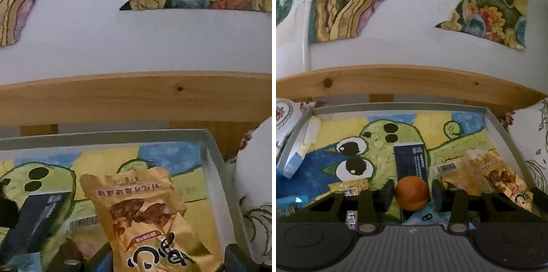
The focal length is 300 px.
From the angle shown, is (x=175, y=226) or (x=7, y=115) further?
(x=7, y=115)

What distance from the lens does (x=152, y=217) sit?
150 millimetres

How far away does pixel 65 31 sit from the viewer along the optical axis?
0.409 metres

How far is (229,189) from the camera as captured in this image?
222 mm

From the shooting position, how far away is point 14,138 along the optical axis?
35.5 cm

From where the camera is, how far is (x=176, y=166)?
309 millimetres

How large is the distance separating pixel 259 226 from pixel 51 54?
361mm

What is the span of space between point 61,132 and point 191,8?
23.1 centimetres

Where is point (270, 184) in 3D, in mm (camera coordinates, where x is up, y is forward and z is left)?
(-34, 203, -98)

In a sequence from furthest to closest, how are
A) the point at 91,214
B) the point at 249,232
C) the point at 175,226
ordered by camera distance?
the point at 91,214
the point at 249,232
the point at 175,226

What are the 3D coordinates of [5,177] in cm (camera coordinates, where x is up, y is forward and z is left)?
(-4.4, 33.1, 15.4)

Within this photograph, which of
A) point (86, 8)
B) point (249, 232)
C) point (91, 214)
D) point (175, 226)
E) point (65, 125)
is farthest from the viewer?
point (86, 8)

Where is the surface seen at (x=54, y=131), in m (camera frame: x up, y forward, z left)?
(0.007, 0.368, 0.101)

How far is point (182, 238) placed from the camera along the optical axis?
0.143 m

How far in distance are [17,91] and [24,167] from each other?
9.9 centimetres

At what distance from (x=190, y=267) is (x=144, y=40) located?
12.81 inches

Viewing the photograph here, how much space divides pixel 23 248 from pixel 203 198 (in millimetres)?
160

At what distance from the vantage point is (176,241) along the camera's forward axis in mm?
140

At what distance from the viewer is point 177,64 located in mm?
392

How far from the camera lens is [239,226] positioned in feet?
0.597

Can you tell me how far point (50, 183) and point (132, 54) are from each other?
0.663 ft

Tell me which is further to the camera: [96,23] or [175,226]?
[96,23]

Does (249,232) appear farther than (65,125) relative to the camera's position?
No
